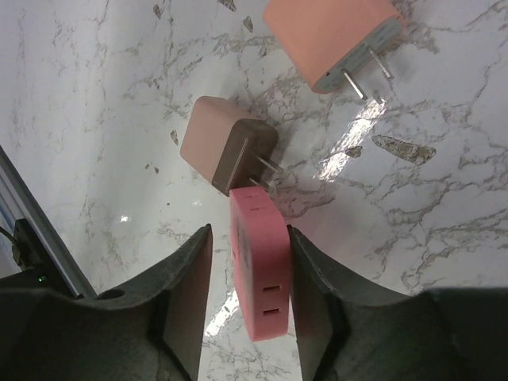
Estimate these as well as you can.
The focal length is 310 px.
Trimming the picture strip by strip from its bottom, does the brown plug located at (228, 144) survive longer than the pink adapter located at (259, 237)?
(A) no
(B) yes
(B) yes
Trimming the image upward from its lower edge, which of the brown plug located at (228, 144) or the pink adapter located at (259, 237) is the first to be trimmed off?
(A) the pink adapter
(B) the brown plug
(A) the pink adapter
